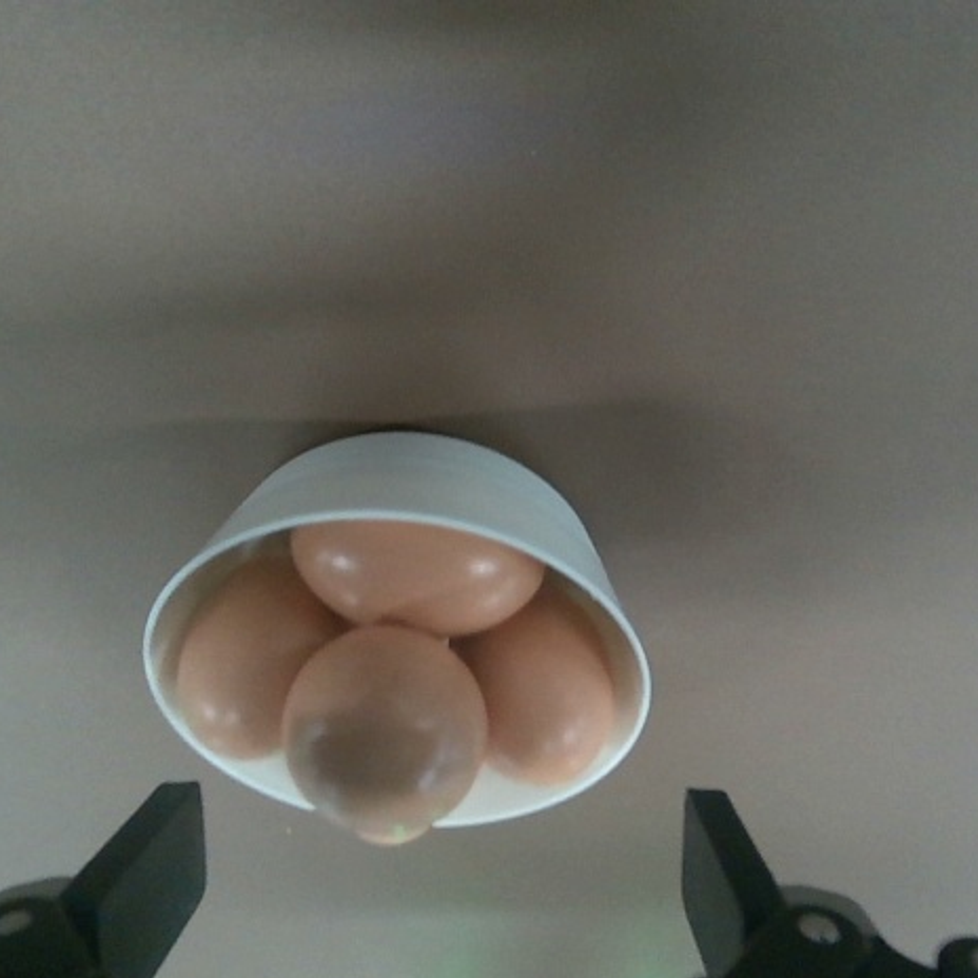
Should you shift left or right to be lined up with the top egg seen at (384, 728)?
Answer: Pretty sure it's left.
Tell me the distance from the camera to the top egg seen at (384, 728). Measure in mm.
Answer: Its depth is about 163 mm.
The top egg seen at (384, 728): does the gripper go up or down in its camera picture to point straight at it?
Answer: Shift up, then it points at the top egg seen at (384, 728).
